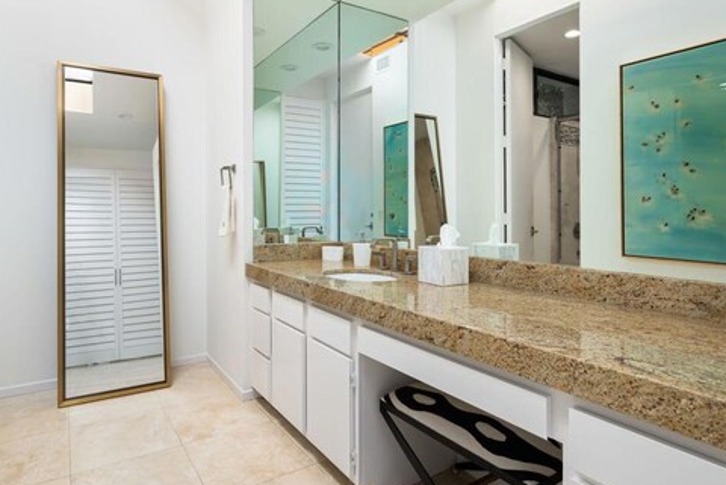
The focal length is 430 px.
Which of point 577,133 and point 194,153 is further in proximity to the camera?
point 194,153

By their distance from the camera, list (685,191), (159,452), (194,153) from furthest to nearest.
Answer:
(194,153) > (159,452) > (685,191)

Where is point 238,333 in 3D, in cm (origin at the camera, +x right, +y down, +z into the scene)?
(-80, 57, 270)

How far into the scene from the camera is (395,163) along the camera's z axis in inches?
97.2

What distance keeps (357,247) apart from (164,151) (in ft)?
5.37

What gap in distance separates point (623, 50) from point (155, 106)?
2.78 metres

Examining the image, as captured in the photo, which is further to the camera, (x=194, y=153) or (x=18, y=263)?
(x=194, y=153)

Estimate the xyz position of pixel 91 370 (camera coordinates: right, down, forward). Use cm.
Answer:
(-180, 84, 272)

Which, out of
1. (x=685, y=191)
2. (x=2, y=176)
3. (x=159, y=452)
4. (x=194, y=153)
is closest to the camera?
(x=685, y=191)

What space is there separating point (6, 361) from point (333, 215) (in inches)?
90.8

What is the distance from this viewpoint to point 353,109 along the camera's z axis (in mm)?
2772

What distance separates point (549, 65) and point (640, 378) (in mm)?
1184

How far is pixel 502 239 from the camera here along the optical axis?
183cm

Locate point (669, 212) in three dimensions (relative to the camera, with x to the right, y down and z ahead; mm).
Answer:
(899, -97, 1377)

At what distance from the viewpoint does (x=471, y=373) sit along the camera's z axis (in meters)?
1.24

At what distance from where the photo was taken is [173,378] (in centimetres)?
297

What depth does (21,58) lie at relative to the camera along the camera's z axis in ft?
8.12

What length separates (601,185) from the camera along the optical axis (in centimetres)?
151

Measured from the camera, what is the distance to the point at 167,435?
7.35ft

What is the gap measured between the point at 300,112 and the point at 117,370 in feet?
7.04

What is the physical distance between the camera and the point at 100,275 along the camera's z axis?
276 centimetres

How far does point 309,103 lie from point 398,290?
1.71 m

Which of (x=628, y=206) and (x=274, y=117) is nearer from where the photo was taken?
(x=628, y=206)
